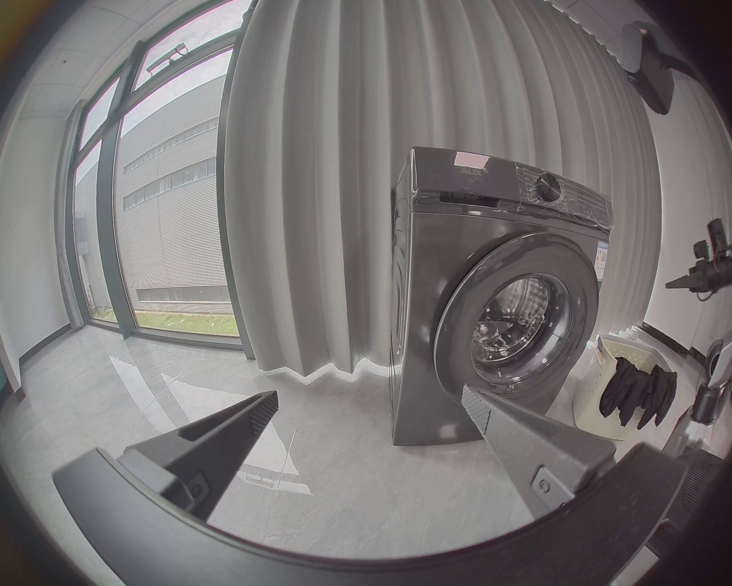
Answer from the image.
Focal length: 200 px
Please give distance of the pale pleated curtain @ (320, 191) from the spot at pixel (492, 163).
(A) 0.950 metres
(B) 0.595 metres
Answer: B
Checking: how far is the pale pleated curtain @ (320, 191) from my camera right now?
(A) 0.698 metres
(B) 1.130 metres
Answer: A
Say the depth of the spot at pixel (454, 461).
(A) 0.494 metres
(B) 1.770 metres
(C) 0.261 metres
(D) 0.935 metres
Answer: A
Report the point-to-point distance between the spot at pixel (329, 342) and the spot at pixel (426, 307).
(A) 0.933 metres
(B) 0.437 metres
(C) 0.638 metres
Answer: C
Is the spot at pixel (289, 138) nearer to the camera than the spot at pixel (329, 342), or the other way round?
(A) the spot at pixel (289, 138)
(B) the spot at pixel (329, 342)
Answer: A
